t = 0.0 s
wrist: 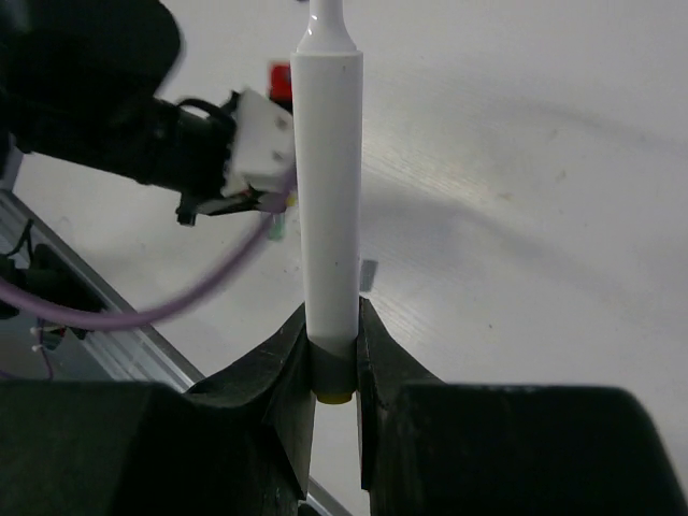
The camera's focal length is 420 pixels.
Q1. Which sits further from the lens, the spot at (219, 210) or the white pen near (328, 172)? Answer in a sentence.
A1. Between the spot at (219, 210) and the white pen near (328, 172), the one that lies farther from the camera is the spot at (219, 210).

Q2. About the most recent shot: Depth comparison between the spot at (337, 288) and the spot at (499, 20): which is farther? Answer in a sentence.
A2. Seen from the camera, of the spot at (337, 288) and the spot at (499, 20) the further one is the spot at (499, 20).

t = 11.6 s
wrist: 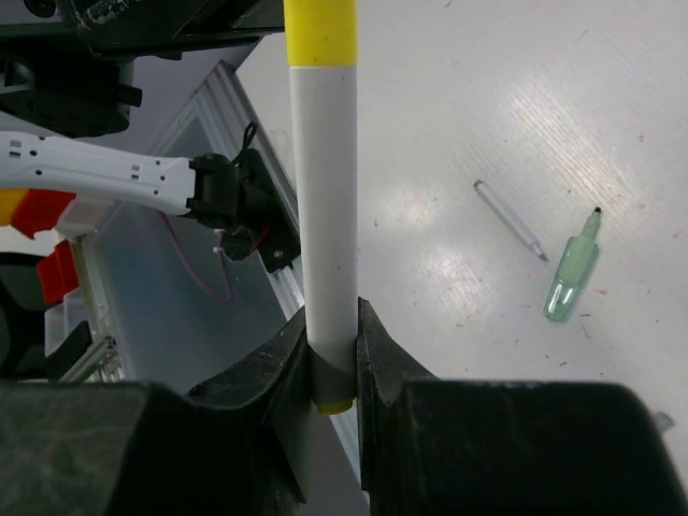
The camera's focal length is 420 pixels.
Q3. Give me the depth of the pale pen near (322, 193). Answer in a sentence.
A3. Looking through the camera, the pale pen near (322, 193) is about 8.6 cm away.

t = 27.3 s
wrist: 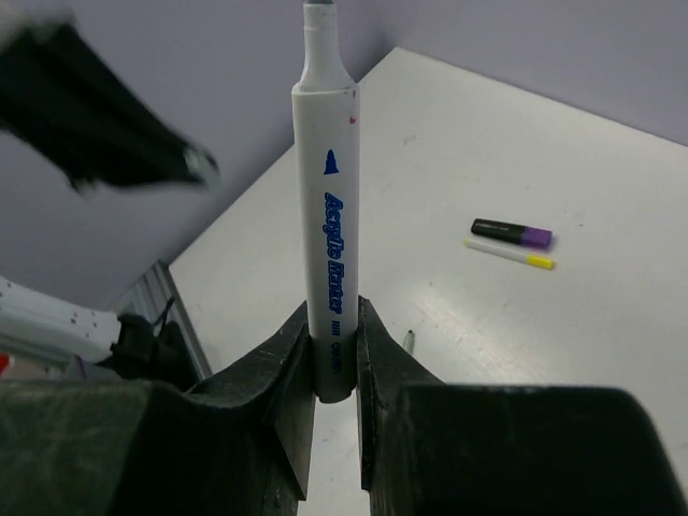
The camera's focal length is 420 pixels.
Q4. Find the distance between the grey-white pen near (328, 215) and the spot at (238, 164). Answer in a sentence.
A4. The segment joining the grey-white pen near (328, 215) and the spot at (238, 164) has a length of 89.3 cm.

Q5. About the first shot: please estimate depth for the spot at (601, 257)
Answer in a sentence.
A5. The spot at (601, 257) appears at a camera distance of 32.7 cm.

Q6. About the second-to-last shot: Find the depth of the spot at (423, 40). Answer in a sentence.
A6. The range from the camera to the spot at (423, 40) is 52.4 cm.

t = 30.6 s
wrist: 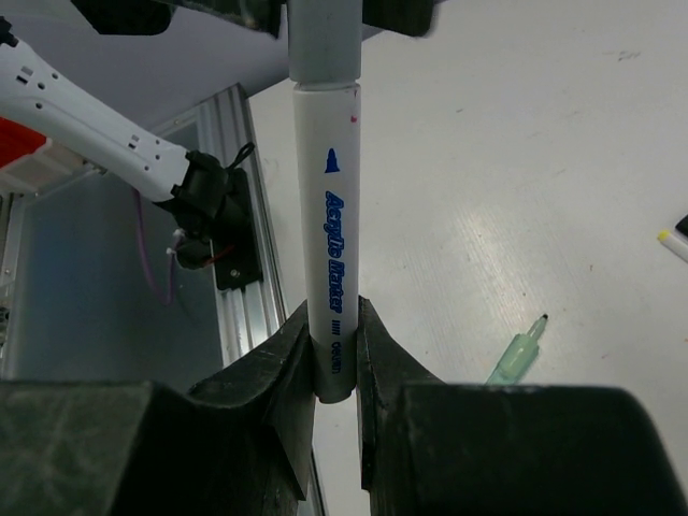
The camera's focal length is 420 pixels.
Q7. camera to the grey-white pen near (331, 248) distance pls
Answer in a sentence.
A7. Relative to the camera, the grey-white pen near (331, 248) sits at a depth of 9.5 cm.

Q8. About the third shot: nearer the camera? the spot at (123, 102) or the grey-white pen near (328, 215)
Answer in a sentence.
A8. Looking at the spot at (123, 102) and the grey-white pen near (328, 215), what sits nearer the lens is the grey-white pen near (328, 215).

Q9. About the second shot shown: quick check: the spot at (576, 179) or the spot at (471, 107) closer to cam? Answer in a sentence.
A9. Of the spot at (471, 107) and the spot at (576, 179), the one nearer the lens is the spot at (576, 179).

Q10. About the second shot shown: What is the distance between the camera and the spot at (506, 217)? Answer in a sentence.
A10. The camera sees the spot at (506, 217) at a depth of 44.9 cm.

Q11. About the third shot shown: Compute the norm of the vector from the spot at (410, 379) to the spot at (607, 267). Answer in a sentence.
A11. The distance from the spot at (410, 379) to the spot at (607, 267) is 50.4 cm.

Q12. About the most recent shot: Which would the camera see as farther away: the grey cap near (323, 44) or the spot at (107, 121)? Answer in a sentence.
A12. Of the grey cap near (323, 44) and the spot at (107, 121), the one with the larger depth is the spot at (107, 121).

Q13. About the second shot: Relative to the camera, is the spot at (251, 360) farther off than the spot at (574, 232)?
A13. no

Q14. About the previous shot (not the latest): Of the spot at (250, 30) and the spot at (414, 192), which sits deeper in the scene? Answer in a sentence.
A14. Of the spot at (250, 30) and the spot at (414, 192), the one sitting further away is the spot at (250, 30).

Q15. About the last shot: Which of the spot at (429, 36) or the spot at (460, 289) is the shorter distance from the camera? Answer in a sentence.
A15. For the spot at (429, 36) versus the spot at (460, 289), closer to the camera is the spot at (460, 289).

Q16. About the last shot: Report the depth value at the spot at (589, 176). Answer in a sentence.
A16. The spot at (589, 176) is at a depth of 49.4 cm.

